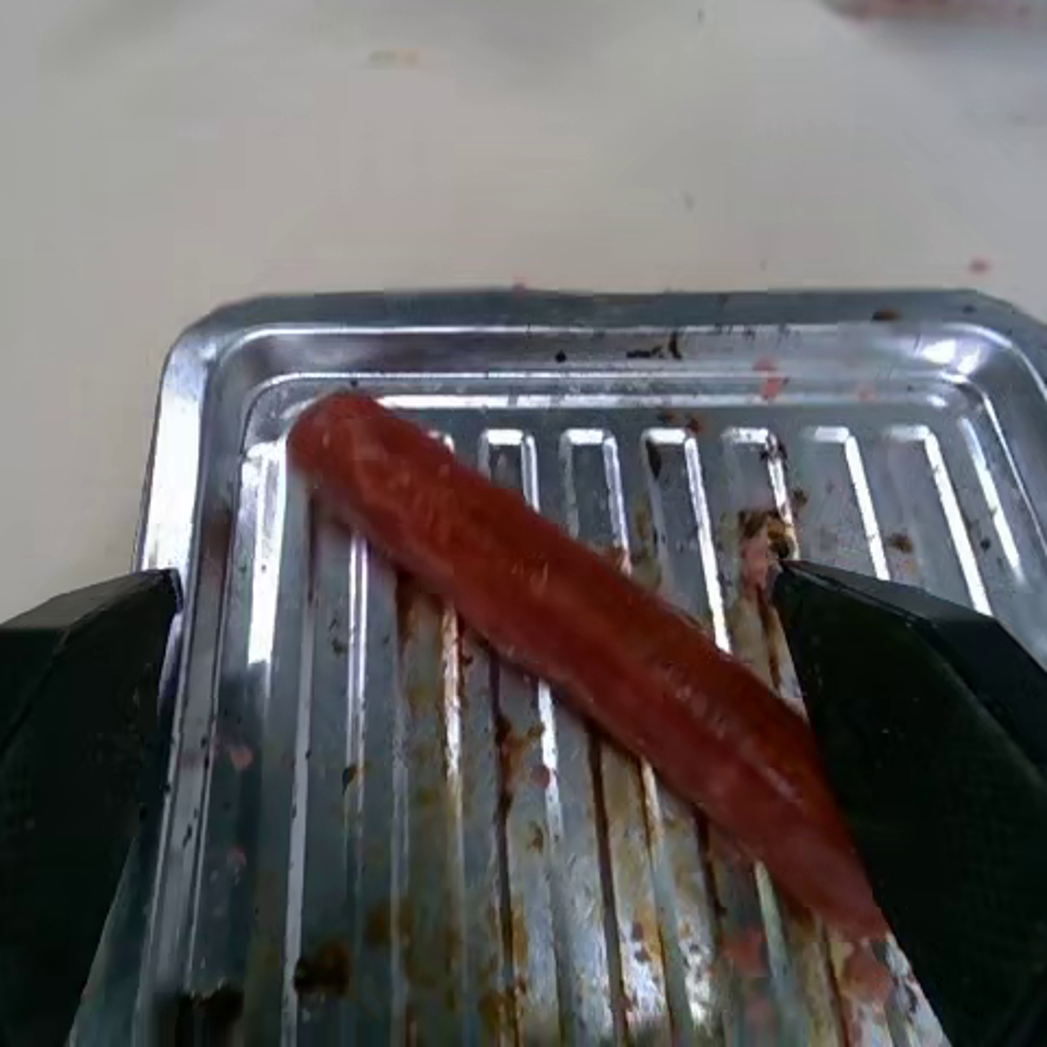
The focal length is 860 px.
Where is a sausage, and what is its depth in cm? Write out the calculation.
Pixel: (644, 675)
Opposite edges: (568, 702), (656, 596)
Size in the image = √((656 - 568)² + (702 - 596)²) = 138 px
True size ≈ 1.8 cm
Depth = focal length · true size / size in the image = 860 · 1.8 / 138 = 11.2 cm
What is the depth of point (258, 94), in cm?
18.0
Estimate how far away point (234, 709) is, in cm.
11.2
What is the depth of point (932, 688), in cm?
7.0
